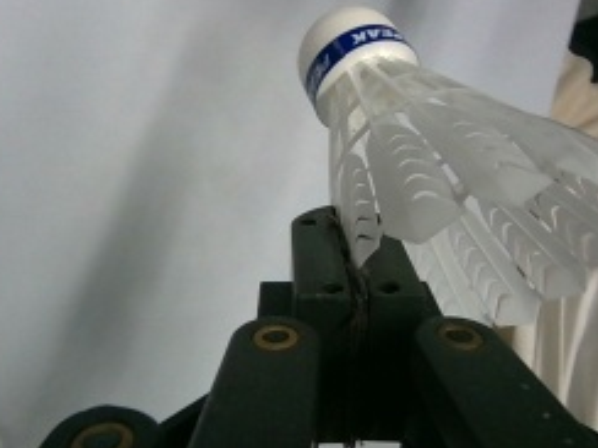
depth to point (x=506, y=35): 12 inches
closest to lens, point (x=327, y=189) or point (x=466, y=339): point (x=466, y=339)
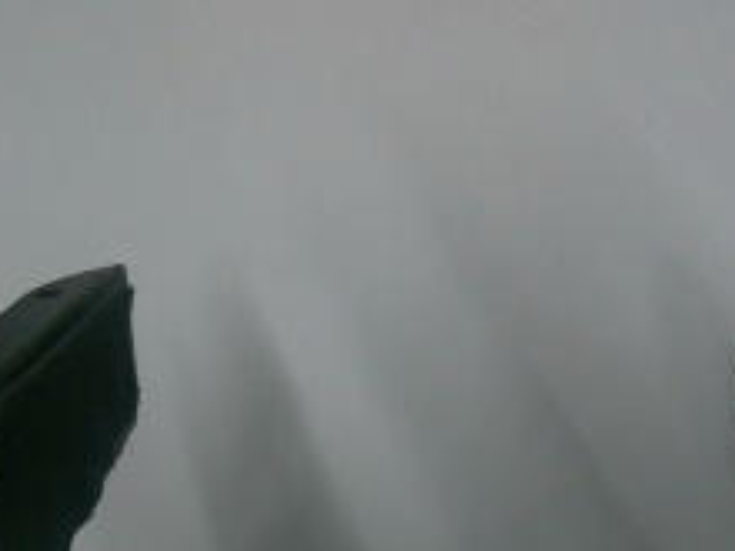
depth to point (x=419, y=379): 5 inches
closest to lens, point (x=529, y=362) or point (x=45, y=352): point (x=45, y=352)
